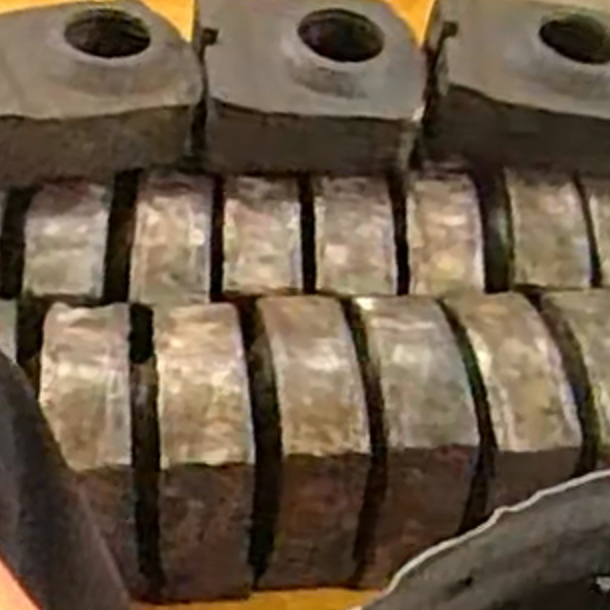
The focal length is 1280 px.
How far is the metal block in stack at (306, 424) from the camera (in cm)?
94.5
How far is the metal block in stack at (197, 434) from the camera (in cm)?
94.3
